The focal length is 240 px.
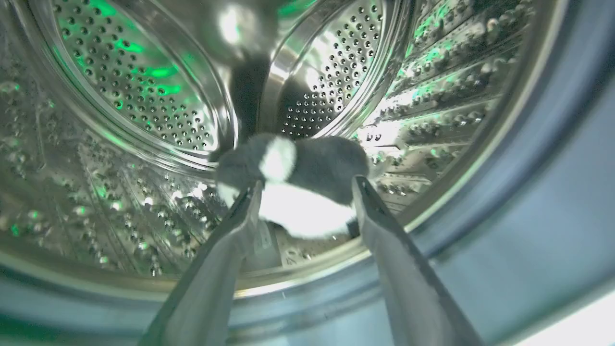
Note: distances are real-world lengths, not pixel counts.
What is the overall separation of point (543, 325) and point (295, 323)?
5.67 inches

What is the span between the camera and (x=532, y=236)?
126 millimetres

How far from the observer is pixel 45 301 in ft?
0.35

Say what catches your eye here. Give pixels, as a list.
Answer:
- plush laundry (320,166)
- shiny perforated drum (144,100)

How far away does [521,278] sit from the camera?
124 millimetres

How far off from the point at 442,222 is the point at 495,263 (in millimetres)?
40

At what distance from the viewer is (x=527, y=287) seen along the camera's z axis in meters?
0.12

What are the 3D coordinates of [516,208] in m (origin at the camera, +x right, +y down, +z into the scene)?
(0.127, 0.025, 0.136)

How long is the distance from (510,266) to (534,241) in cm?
1.9

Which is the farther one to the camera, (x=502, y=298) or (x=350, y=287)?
(x=350, y=287)

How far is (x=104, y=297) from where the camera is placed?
0.420 ft

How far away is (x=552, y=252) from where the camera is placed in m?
0.12

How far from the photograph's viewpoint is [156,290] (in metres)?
0.15

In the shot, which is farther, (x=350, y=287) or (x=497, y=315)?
(x=350, y=287)

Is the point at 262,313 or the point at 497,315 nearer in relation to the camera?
the point at 497,315

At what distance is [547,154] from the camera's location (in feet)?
0.42

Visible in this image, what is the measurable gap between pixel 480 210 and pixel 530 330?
2.72 inches

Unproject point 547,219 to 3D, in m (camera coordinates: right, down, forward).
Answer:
(0.133, 0.029, 0.121)
